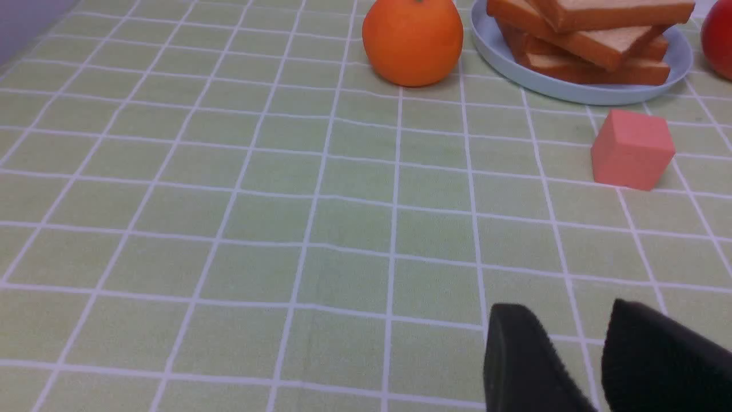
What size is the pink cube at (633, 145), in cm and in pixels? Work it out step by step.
Actual size ≈ 4.7 cm
Opposite edges: (627, 186), (639, 113)
Apparent size = sqrt((639 - 627)^2 + (186 - 113)^2) = 74 px
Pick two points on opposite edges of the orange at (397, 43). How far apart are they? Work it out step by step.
Actual size ≈ 7.3 cm
Opposite edges: (363, 43), (462, 43)
Apparent size = 462 - 363 = 99 px
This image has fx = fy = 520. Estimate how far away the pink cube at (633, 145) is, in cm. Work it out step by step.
Depth = focal length * actual size / apparent size = 520 * 4.7 / 74 = 33.0 cm
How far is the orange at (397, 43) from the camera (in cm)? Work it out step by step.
Depth = focal length * actual size / apparent size = 520 * 7.3 / 99 = 38.3 cm
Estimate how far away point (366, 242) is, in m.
0.290
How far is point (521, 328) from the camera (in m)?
0.098
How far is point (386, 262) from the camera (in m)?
0.282
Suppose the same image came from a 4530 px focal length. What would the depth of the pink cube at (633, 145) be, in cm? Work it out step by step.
Depth = focal length * actual size / apparent size = 4530 * 4.7 / 74 = 287.7 cm
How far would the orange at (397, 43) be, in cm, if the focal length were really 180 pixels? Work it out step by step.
Depth = focal length * actual size / apparent size = 180 * 7.3 / 99 = 13.3 cm
